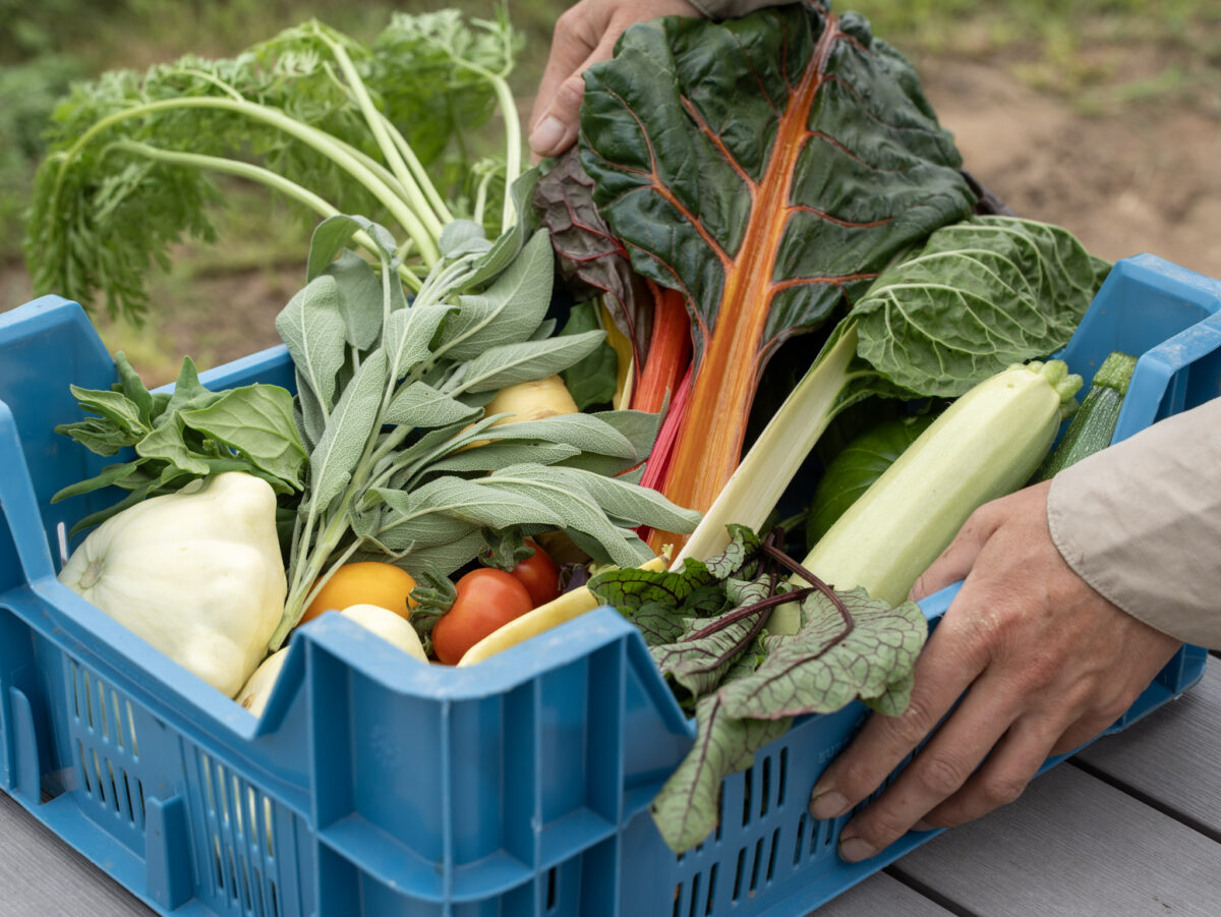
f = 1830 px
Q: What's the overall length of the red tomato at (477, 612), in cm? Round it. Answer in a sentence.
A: The true length of the red tomato at (477, 612), not its pixel size, is 6 cm.
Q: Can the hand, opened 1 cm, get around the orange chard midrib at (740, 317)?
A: no
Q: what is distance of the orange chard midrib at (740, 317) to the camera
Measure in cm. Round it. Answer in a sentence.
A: The orange chard midrib at (740, 317) is at a depth of 112 cm.
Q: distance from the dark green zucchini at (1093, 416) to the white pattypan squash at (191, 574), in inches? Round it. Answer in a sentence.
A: The distance of the dark green zucchini at (1093, 416) from the white pattypan squash at (191, 574) is about 20 in.
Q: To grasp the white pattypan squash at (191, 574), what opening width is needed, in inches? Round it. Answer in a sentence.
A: The physical width of the white pattypan squash at (191, 574) comes out to 4 in.
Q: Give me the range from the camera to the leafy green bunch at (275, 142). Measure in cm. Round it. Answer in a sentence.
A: The distance between the lens and the leafy green bunch at (275, 142) is 128 cm.
